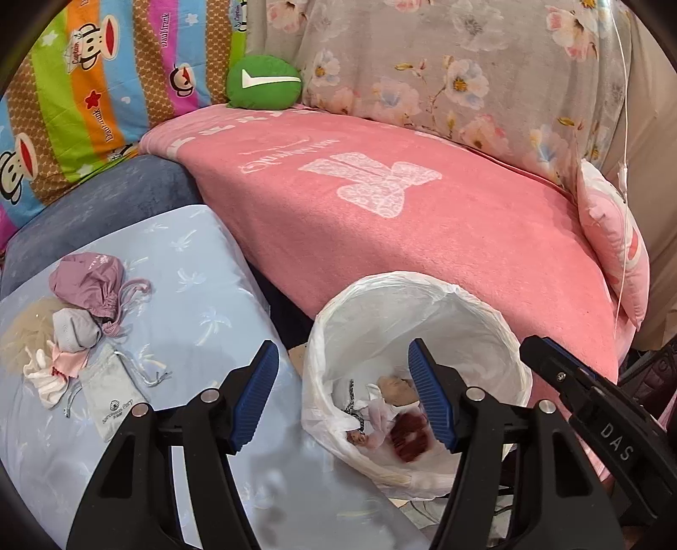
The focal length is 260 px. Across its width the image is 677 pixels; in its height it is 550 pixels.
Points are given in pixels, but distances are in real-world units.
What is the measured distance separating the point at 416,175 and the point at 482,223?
17.8 cm

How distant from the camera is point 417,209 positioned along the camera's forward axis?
0.396 meters

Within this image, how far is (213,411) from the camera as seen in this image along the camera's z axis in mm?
67

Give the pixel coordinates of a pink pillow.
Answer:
(614,253)

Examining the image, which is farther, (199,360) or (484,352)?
(484,352)

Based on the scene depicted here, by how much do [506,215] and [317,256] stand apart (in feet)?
1.229

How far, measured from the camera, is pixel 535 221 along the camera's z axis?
0.437 metres

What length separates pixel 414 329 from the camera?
1.203ft

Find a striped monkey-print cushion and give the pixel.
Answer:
(84,84)

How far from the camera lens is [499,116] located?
60.8 cm

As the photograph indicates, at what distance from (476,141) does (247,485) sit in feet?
3.305

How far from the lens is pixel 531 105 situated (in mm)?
514

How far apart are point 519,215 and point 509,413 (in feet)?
1.713

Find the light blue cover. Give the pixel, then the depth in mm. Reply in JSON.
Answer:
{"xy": [203, 270], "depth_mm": 309}

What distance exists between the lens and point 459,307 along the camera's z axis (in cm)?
31.3

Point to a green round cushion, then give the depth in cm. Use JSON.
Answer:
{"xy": [264, 83], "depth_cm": 85.6}

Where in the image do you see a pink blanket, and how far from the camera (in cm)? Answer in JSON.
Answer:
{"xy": [423, 219], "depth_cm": 37.8}

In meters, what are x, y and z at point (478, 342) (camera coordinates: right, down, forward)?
(0.179, 0.087, 0.308)

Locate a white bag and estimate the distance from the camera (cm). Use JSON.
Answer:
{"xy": [423, 284], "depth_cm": 31.5}

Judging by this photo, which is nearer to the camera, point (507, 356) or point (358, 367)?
point (507, 356)

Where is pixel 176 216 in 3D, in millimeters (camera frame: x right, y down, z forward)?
(-303, -109, 390)

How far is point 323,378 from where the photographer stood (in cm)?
21.7

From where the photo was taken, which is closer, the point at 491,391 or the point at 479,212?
the point at 491,391
